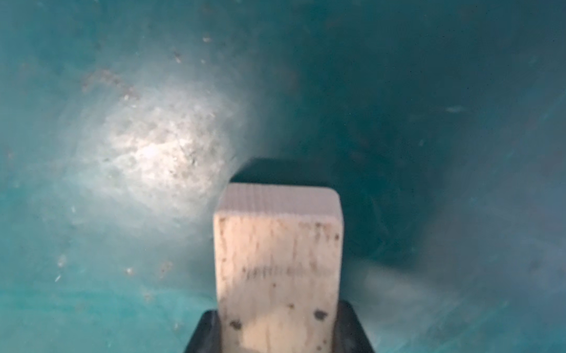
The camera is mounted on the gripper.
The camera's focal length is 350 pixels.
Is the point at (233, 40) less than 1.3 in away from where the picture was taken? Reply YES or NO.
NO
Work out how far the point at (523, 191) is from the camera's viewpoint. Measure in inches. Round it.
4 in
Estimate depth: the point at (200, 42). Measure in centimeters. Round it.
8 cm
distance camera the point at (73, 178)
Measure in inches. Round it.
4 in
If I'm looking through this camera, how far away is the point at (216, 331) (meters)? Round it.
0.09 m
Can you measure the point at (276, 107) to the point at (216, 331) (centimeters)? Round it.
5 cm
